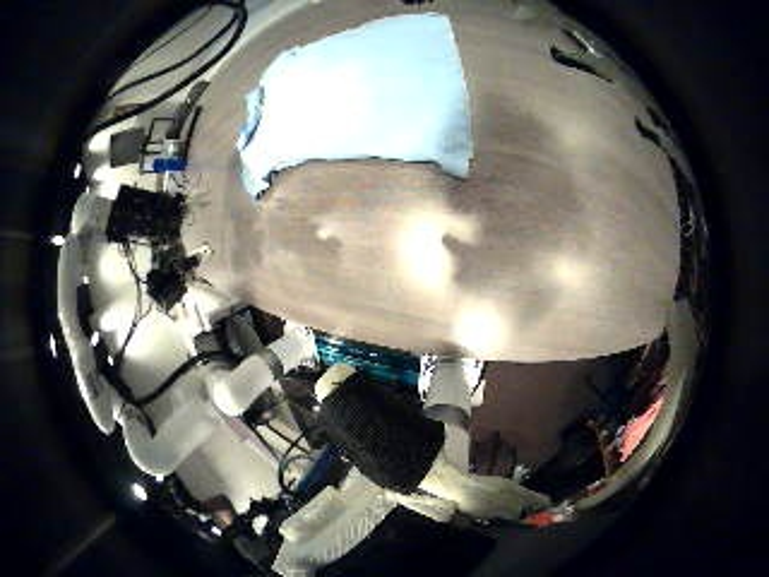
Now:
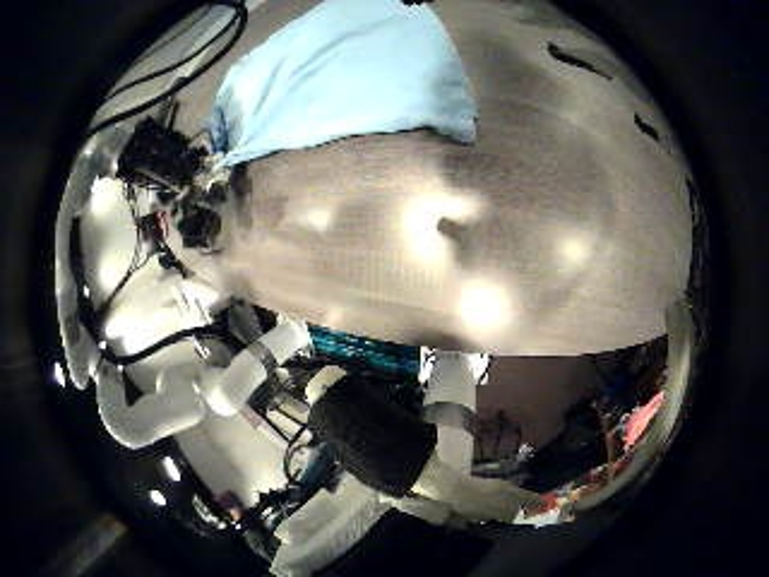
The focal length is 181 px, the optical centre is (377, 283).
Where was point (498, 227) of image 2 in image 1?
[495, 243]
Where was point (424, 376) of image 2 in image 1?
[424, 384]
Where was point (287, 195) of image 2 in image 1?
[296, 212]
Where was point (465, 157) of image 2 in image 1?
[461, 180]
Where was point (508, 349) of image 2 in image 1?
[504, 355]
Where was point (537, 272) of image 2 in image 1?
[531, 284]
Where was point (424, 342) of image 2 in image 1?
[424, 349]
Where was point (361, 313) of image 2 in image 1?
[365, 323]
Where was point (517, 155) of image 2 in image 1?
[508, 177]
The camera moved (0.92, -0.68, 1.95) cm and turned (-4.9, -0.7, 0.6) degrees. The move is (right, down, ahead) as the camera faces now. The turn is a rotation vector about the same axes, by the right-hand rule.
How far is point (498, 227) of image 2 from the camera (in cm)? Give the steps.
Match in image 1: (495, 243)
Lens distortion: too large to triangulate
Depth ≈ 16.9 cm
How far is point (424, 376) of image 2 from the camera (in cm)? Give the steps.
Match in image 1: (424, 384)
Lens distortion: too large to triangulate
Depth ≈ 40.4 cm
